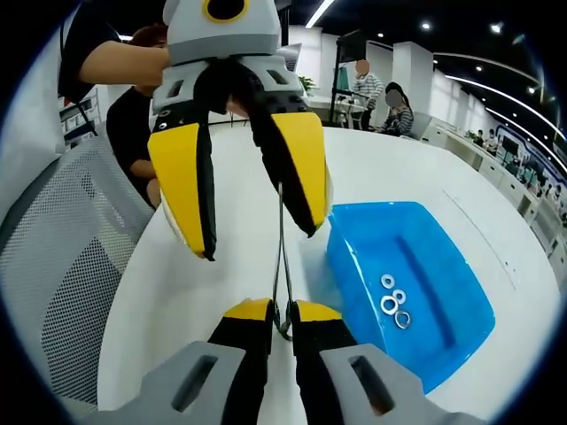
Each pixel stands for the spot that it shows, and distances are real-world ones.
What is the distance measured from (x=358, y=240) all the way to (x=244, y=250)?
0.395ft

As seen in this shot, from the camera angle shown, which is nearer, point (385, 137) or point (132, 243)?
point (132, 243)

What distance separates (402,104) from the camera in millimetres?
1451

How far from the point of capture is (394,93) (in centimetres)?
142.6

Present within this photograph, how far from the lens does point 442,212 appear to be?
0.836ft

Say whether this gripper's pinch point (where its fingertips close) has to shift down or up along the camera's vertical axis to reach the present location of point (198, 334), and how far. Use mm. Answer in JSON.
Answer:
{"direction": "down", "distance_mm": 33}

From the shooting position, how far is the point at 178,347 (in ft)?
0.34

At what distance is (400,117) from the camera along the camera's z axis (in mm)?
1519

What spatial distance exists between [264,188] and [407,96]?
4225mm

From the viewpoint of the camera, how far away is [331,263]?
0.571 ft

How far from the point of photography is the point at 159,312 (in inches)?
4.90

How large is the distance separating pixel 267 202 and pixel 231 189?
68 millimetres

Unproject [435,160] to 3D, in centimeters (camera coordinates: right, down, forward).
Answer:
(55.2, -20.4, 49.8)

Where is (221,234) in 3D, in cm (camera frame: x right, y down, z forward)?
(-7.2, 2.1, 20.6)

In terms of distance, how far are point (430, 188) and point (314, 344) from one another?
16.52 inches

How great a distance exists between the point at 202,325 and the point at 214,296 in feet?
0.10

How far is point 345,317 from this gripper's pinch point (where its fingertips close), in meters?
0.05

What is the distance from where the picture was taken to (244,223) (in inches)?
8.72

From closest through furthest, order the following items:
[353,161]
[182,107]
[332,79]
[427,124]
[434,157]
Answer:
[182,107]
[353,161]
[434,157]
[427,124]
[332,79]

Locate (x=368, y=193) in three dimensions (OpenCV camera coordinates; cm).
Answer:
(13.7, -3.7, 28.4)

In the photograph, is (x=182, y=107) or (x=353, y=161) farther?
(x=353, y=161)

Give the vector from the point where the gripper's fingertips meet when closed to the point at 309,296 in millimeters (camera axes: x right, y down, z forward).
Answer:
(18, 8, 26)

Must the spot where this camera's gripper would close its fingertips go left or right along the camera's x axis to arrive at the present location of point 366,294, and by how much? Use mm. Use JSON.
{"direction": "right", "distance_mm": 49}

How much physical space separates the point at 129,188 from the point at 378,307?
1.100 feet

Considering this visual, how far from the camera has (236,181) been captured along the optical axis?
0.30 metres

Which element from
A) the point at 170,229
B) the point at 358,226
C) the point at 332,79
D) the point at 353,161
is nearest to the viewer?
the point at 358,226

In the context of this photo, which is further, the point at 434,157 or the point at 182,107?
the point at 434,157
